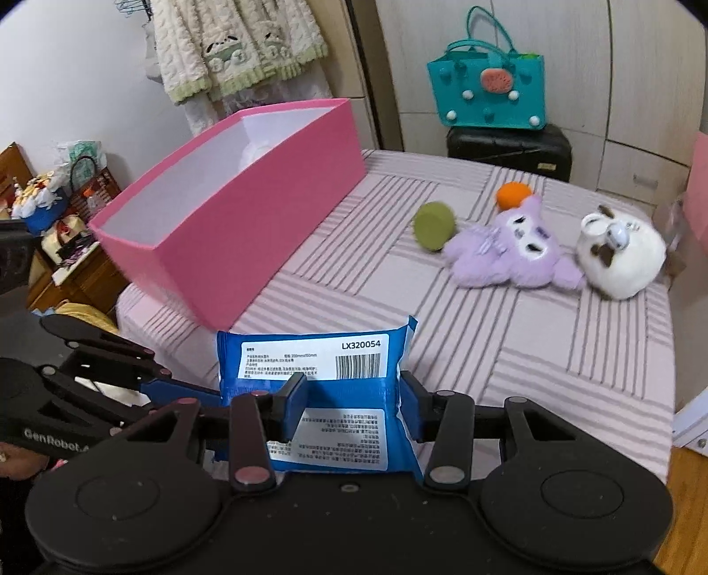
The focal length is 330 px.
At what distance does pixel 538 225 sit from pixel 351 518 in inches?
10.85

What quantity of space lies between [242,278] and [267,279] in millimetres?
34

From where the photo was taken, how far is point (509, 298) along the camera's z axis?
0.246m

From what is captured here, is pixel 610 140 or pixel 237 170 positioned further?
pixel 610 140

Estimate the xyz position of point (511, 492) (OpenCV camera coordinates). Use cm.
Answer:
(2.9, 3.4, 4.8)

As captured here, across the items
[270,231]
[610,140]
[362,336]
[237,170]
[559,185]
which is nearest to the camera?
[362,336]

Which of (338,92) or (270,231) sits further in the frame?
(338,92)

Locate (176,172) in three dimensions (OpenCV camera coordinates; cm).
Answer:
(-23.3, -18.1, 37.6)

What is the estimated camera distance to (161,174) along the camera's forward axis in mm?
357

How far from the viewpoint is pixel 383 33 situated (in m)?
0.764

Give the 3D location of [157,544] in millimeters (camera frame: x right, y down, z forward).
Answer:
(-29, 36, 34)

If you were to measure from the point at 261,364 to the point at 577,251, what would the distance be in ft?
0.846

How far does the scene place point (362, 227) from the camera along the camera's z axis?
34.2cm

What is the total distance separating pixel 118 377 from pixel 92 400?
56mm

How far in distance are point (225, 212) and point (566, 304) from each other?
11.33 inches

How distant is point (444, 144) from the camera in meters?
0.999

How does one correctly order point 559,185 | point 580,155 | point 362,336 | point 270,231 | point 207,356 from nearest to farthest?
point 362,336 < point 207,356 < point 270,231 < point 559,185 < point 580,155

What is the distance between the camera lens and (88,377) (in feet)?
0.500

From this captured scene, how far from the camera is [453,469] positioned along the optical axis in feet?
0.192

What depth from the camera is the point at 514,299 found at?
24.5 cm

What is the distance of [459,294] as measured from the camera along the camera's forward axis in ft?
0.854

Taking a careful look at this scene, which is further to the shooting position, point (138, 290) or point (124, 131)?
point (124, 131)

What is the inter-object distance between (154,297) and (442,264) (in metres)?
0.308
